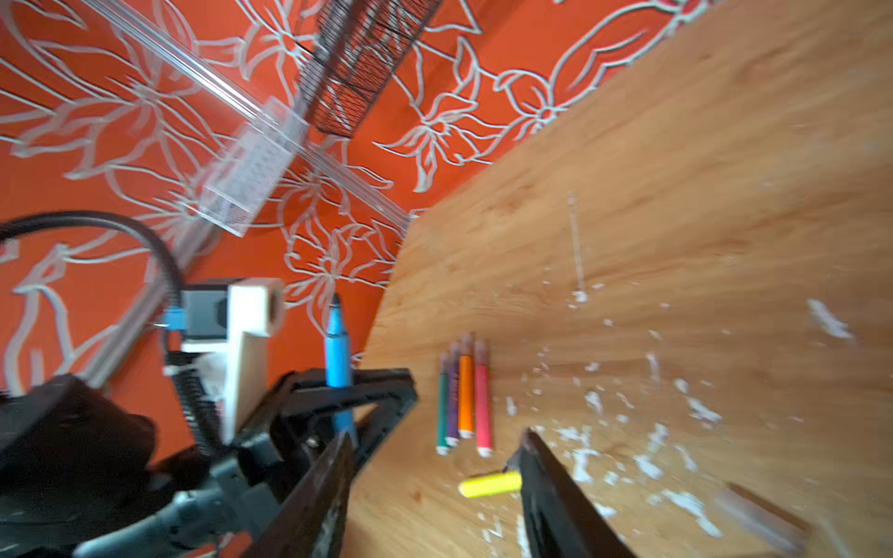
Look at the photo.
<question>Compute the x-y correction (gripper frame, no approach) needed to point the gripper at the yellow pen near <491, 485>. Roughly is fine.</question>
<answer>Right by 59 mm / down by 238 mm.</answer>
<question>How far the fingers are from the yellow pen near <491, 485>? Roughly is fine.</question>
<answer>277 mm.</answer>
